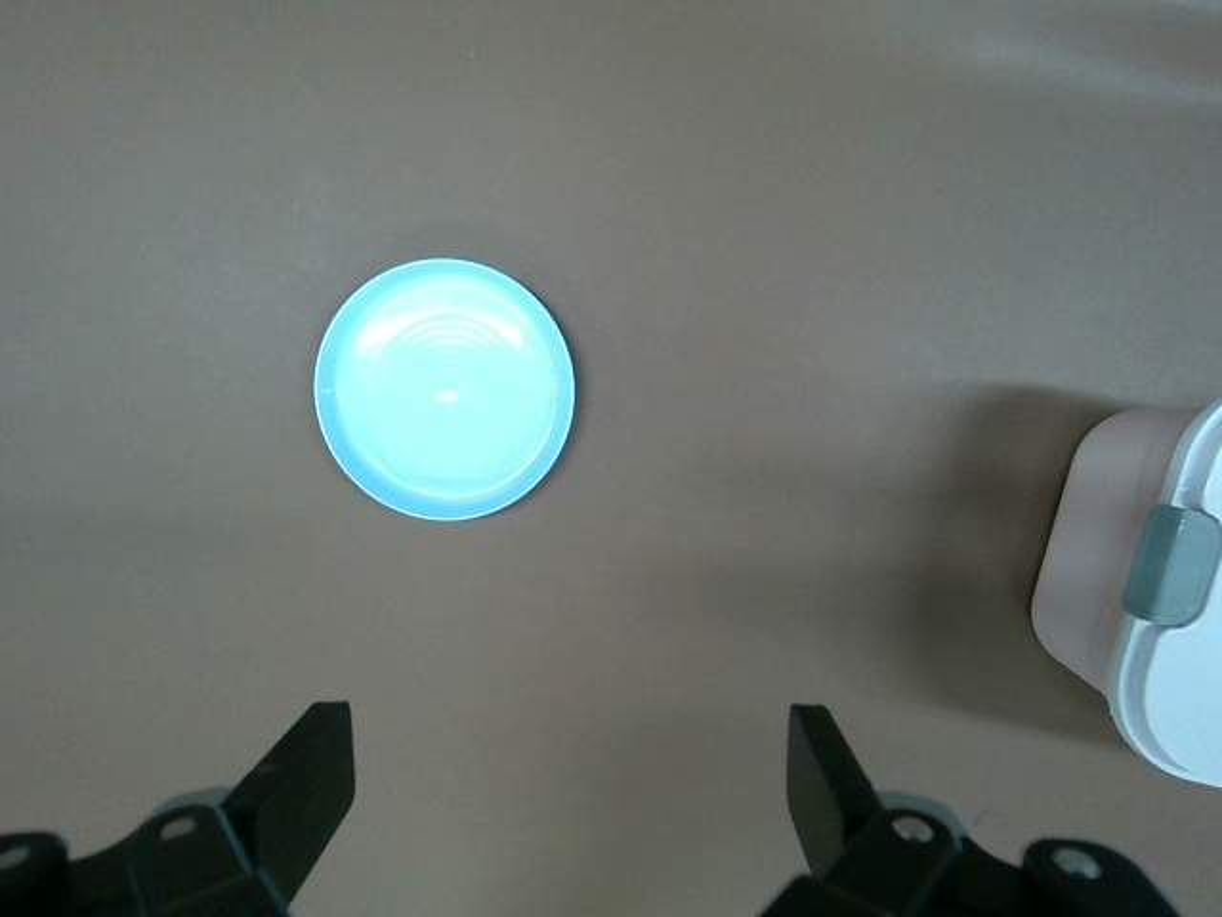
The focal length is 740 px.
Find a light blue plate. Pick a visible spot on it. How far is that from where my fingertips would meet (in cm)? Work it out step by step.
Where the fingertips would meet: at (570, 746), depth: about 16.4 cm
Light blue plate: at (443, 373), depth: about 53.7 cm
Ahead = object depth - fingertip depth = 53.7 - 16.4 = 37.3 cm
Right of the fingertips: about -11.5 cm
Down from the fingertips: about -13.0 cm
Straight-line distance = sqrt(ahead^2 + right^2 + down^2) = sqrt(37.3^2 + (-11.5)^2 + (-13.0)^2) = 41.1 cm
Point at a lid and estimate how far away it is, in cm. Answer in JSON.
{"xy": [1169, 648], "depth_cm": 40.8}
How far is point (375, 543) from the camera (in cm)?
55.8
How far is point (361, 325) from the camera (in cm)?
52.9
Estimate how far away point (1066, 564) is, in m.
0.512
